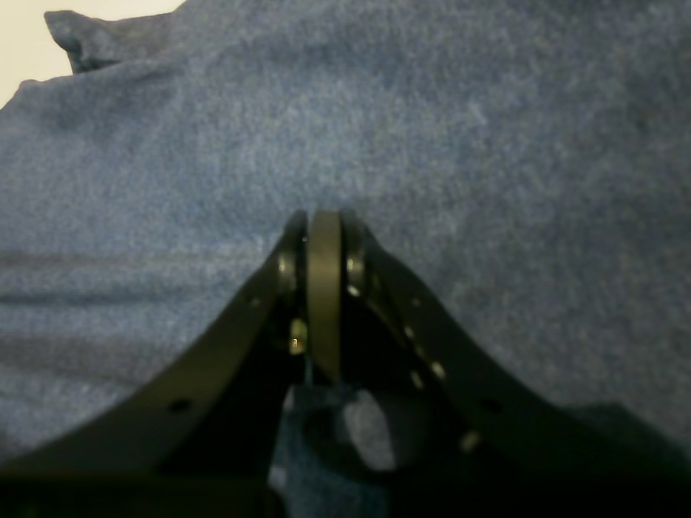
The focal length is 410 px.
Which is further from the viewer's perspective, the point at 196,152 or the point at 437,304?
the point at 196,152

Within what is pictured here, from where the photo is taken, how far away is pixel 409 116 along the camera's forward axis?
0.135 meters

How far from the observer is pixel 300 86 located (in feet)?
0.489

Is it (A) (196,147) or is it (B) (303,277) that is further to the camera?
(A) (196,147)

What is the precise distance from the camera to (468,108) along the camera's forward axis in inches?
5.07

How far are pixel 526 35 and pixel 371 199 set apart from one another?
0.228 ft

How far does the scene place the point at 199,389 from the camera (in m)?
0.062

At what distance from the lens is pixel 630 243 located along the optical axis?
0.107 meters

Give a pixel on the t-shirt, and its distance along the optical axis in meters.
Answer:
(513,179), 0.121 meters

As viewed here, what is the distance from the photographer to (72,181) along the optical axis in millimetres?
188

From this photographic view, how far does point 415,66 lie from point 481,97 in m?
0.025

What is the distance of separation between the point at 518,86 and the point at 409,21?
0.138ft

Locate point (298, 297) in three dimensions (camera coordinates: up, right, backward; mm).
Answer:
(-9, -11, -95)

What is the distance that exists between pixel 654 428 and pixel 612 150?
0.243ft

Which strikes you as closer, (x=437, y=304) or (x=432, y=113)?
(x=437, y=304)

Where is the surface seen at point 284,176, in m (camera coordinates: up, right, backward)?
(0.029, -0.021, -0.145)

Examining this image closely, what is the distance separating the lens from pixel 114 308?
165 millimetres

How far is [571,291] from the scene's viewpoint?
4.33 inches
